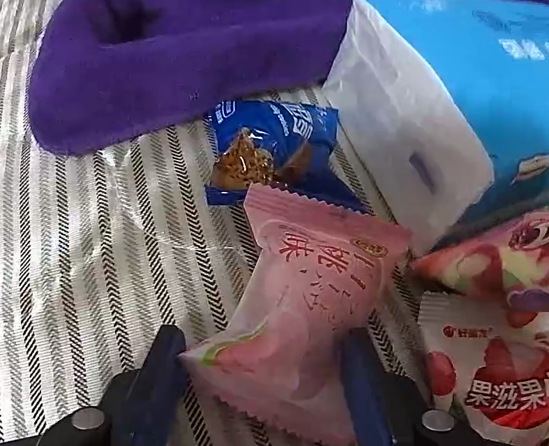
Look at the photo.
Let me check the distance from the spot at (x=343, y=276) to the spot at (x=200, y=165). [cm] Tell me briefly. Straight line: 7.4 cm.
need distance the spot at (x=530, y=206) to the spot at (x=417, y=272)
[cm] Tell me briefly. My estimate is 5.5 cm.
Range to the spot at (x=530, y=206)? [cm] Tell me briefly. Looks like 14.6 cm.
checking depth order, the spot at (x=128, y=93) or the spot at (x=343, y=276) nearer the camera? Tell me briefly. Pretty sure it's the spot at (x=343, y=276).
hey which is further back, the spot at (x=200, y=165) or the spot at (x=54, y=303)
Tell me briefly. The spot at (x=200, y=165), it's more distant.
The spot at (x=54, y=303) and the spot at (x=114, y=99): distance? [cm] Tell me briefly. I get 7.5 cm.
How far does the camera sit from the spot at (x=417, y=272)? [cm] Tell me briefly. It's about 14.2 cm away.
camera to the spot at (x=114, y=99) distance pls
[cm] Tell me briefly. Around 14.5 cm.
